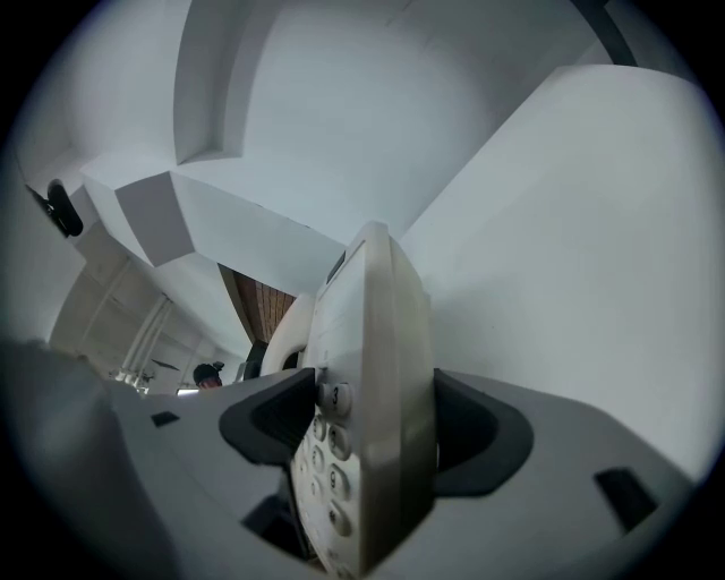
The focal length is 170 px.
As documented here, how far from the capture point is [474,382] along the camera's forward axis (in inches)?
2.40

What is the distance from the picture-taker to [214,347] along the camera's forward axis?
11.315ft

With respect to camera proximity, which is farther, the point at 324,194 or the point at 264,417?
the point at 324,194

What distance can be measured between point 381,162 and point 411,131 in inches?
4.47

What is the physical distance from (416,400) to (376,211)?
431 mm

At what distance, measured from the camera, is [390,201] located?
41.9 cm

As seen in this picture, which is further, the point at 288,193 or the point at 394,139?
the point at 288,193

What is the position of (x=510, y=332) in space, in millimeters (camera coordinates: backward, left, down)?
(-119, -125, 39)

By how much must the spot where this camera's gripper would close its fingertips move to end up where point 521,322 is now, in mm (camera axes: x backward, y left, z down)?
(-6, -139, -24)

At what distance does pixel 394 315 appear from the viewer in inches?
3.07

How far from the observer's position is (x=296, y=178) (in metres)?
0.45

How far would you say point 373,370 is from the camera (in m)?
0.06

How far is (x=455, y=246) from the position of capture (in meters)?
0.22

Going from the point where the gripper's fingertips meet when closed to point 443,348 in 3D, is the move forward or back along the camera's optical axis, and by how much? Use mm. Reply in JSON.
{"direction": "forward", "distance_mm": 75}

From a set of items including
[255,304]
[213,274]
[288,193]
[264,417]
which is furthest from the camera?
[255,304]

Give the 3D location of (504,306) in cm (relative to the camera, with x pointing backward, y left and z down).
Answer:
(-13.2, -12.9, 1.8)

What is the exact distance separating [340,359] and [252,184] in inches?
21.37

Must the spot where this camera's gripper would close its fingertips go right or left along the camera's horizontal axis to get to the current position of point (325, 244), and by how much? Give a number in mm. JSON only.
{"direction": "left", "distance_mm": 98}

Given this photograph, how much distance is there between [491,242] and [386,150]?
38.6 centimetres

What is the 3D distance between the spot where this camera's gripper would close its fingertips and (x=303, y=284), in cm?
56.1

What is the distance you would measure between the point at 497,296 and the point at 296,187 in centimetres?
52.1

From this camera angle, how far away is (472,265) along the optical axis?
18.3 centimetres

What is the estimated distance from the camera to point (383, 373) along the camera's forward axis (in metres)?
0.06

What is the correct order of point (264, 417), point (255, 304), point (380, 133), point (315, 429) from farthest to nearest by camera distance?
1. point (255, 304)
2. point (380, 133)
3. point (315, 429)
4. point (264, 417)

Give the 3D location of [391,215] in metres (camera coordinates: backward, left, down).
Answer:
(-0.424, -0.069, -0.187)

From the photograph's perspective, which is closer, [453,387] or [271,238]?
[453,387]

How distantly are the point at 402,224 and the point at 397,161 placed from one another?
179 mm
